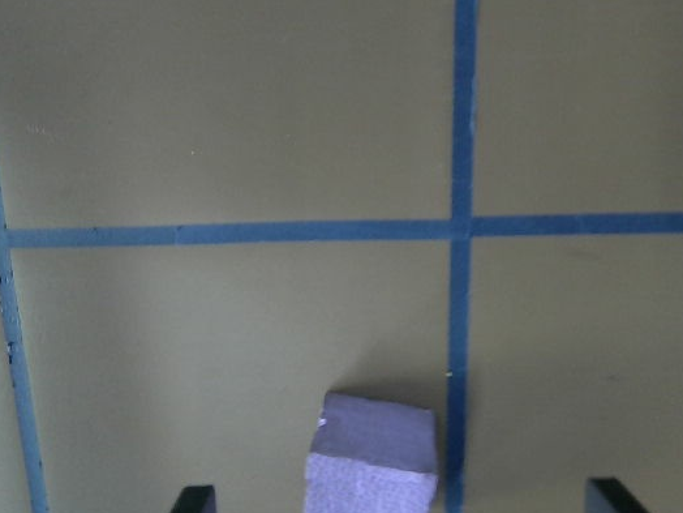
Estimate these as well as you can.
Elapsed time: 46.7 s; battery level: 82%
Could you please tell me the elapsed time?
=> 46.7 s
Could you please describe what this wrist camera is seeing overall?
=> The view shows a plain, dull beige-grey surface divided into sections by strips of tape. A purplish block-like object sits near the bottom centre, partly cut off by the edge of the picture. Two dark tips, probably the gripper's fingers, poke in at the bottom on either side of it.
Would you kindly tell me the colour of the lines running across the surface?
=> Blue
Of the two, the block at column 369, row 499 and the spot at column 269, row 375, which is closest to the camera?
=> The block at column 369, row 499
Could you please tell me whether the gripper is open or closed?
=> The gripper appears to be open, with its two dark tips well apart.
